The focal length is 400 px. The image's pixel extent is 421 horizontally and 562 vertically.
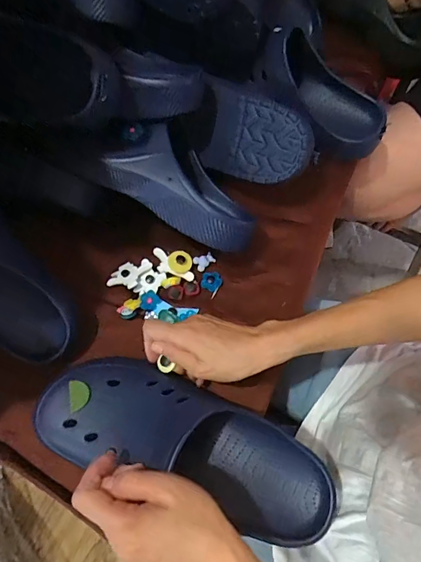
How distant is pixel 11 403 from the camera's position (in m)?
0.49

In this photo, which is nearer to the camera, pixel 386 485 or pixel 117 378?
pixel 386 485

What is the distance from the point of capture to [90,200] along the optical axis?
1.629 ft

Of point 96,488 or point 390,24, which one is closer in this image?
point 96,488

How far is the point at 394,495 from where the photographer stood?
0.31 metres

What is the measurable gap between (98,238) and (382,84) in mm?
523

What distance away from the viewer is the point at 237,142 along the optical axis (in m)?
0.48

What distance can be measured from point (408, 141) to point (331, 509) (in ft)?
1.73

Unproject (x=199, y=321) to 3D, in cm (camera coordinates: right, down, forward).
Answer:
(-1.0, 4.0, 39.8)

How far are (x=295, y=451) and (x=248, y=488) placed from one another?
0.06m

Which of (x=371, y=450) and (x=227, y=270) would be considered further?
(x=227, y=270)

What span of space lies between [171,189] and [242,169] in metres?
0.11

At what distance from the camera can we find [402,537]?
28.2 cm

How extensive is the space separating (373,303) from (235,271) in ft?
0.58

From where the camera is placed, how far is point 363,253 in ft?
4.11

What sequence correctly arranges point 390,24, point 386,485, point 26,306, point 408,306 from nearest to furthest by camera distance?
point 386,485 → point 408,306 → point 26,306 → point 390,24

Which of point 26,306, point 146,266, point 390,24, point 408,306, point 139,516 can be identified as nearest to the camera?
point 139,516

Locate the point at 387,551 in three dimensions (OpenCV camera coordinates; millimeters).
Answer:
(126, 193, 287)

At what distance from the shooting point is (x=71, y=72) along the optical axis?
39.9cm

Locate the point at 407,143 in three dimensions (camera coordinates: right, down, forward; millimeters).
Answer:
(303, -211, 617)

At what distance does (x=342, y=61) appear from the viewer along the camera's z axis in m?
0.66

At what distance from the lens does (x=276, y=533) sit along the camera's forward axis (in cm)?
36.9

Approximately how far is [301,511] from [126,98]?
45.1cm
